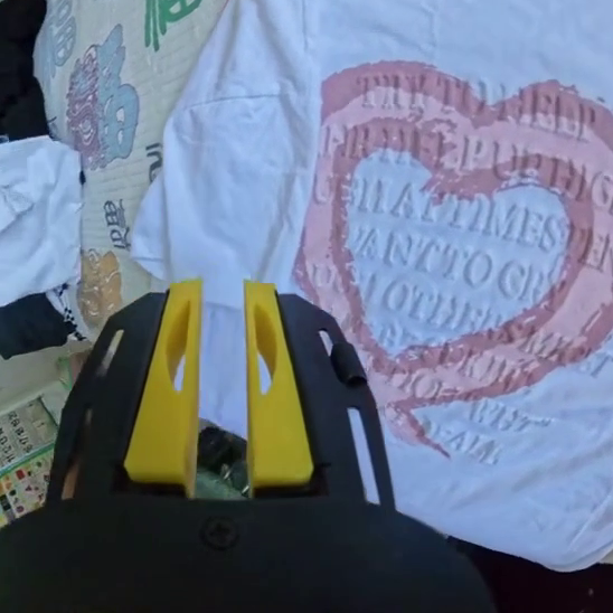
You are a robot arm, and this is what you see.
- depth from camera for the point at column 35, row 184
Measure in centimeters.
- ~28.2 cm
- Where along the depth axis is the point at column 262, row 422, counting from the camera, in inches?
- ~2.8 in
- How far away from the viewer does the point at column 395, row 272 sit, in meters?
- ~0.201 m
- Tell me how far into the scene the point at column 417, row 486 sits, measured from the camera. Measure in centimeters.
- ~25.3 cm
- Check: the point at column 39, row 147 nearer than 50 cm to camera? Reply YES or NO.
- YES
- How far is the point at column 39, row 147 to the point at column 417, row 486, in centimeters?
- ~57.9 cm
